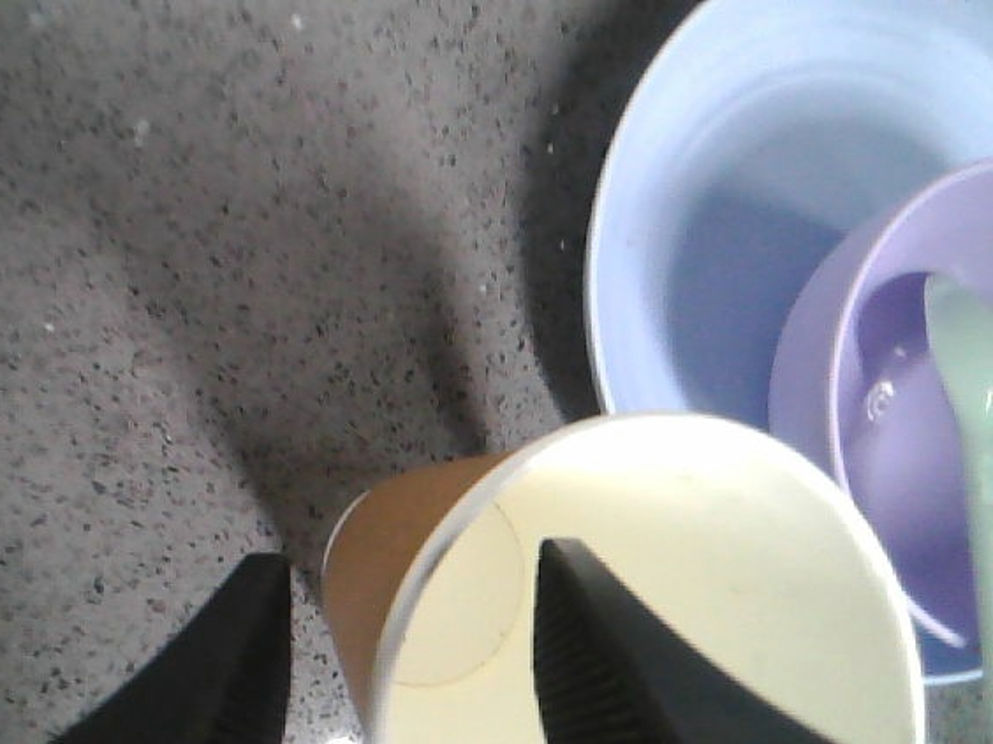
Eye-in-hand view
left or right from the jaws to the bowl @ (858, 396) - right
left or right from the jaws to the spoon @ (960, 317) - right
gripper advance to level with the spoon @ (960, 317) - 6.6 in
remaining end effector advance to the bowl @ (858, 396) - 6.0 in
